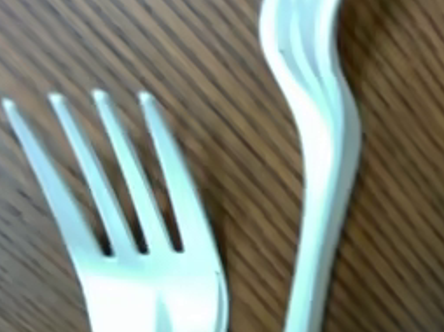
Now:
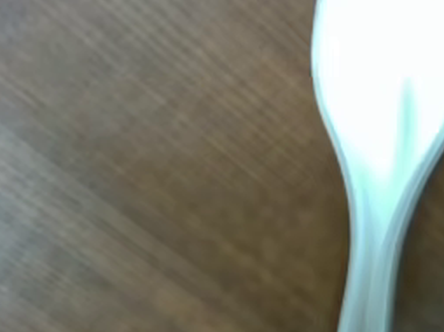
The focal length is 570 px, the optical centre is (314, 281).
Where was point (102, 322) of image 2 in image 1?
out of view
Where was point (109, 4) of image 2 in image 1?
out of view
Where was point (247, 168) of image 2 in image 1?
out of view
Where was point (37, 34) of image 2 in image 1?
out of view
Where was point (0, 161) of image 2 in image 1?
out of view
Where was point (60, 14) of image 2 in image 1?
out of view
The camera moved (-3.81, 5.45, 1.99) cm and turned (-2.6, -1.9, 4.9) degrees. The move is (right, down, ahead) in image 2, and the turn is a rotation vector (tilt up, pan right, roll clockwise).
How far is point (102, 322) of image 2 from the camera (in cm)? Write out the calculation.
In image 1: out of view, so can't triangulate
Estimated depth ≈ 11.4 cm
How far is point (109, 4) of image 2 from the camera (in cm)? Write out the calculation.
In image 1: out of view, so can't triangulate
Estimated depth ≈ 9.3 cm
